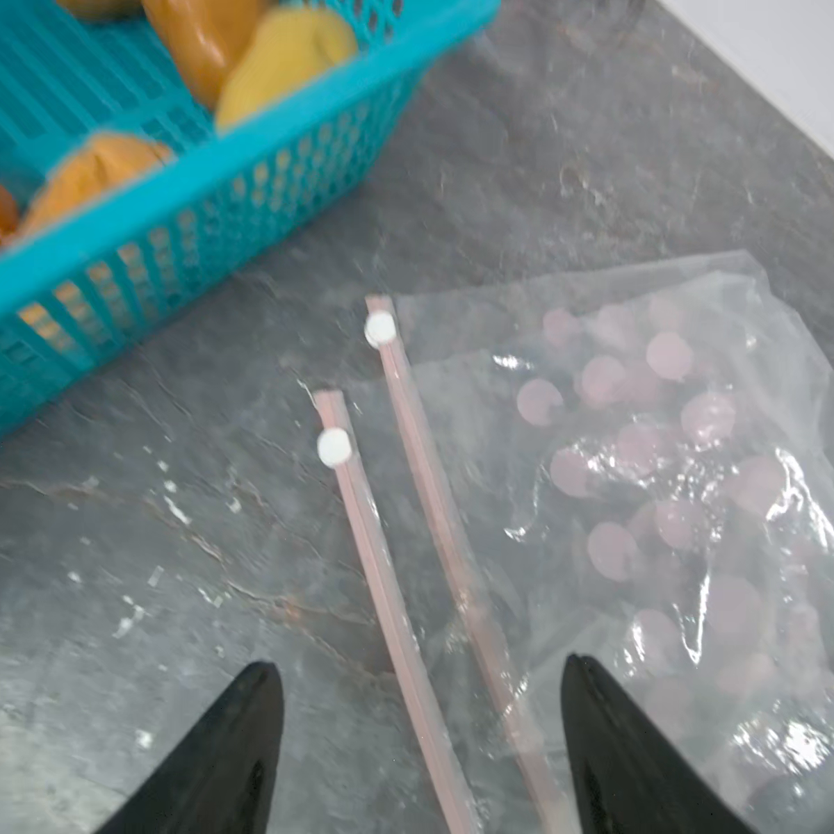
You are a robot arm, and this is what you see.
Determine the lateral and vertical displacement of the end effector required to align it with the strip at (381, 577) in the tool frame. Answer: Move the gripper 0.8 inches left and 2.6 inches down.
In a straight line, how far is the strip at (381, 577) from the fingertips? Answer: It's 4.5 inches.
